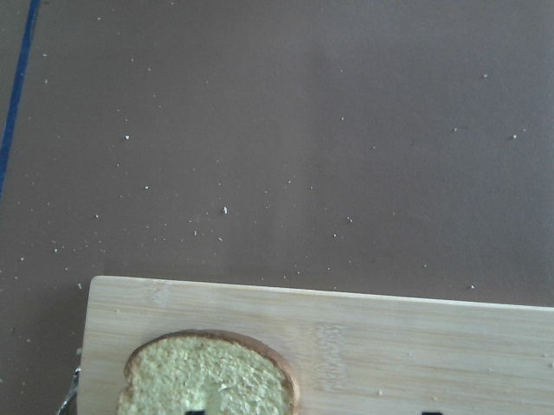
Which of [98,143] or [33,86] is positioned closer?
[98,143]

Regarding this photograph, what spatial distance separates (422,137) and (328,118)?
0.062m

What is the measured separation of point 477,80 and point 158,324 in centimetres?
25.7

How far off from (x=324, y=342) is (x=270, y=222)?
3.29 inches

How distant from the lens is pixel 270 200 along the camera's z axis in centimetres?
27.1

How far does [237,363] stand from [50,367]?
154mm

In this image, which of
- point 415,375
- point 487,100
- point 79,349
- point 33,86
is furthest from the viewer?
point 33,86

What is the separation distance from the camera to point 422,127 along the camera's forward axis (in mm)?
257

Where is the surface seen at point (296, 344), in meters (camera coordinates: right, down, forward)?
(0.011, 0.082, 0.238)

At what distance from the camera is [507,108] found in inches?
9.77

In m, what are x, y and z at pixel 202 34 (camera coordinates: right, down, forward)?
(-0.056, -0.129, 0.300)

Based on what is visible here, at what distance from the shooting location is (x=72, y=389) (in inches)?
10.78

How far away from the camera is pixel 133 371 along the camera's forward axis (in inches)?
9.31

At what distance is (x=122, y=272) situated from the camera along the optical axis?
28.5cm

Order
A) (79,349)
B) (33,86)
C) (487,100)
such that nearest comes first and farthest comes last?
(487,100), (79,349), (33,86)

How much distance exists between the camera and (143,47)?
1.014 ft

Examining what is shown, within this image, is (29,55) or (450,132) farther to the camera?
(29,55)

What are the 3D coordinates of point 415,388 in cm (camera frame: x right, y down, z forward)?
(7.6, 10.1, 22.0)

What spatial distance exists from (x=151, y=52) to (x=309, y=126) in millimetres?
138

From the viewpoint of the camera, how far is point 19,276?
30.3 cm

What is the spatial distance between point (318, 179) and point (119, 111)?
16.3cm

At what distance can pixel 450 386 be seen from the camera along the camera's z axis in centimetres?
21.7

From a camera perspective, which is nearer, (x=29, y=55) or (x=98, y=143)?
(x=98, y=143)
